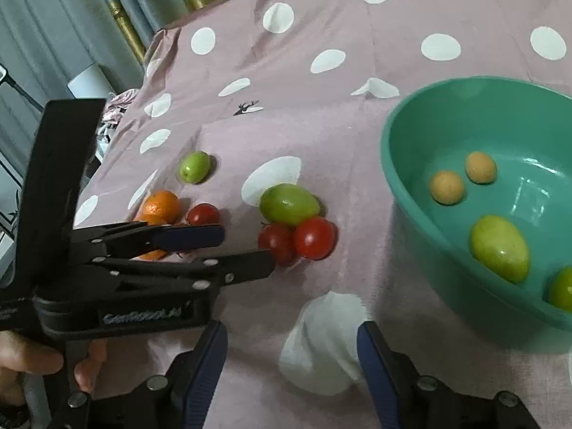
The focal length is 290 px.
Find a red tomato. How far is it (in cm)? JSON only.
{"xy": [315, 237], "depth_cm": 19.2}
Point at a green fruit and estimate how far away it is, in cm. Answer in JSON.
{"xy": [498, 245], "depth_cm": 13.5}
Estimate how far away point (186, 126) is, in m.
0.457
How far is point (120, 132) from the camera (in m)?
0.557
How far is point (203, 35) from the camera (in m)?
0.495
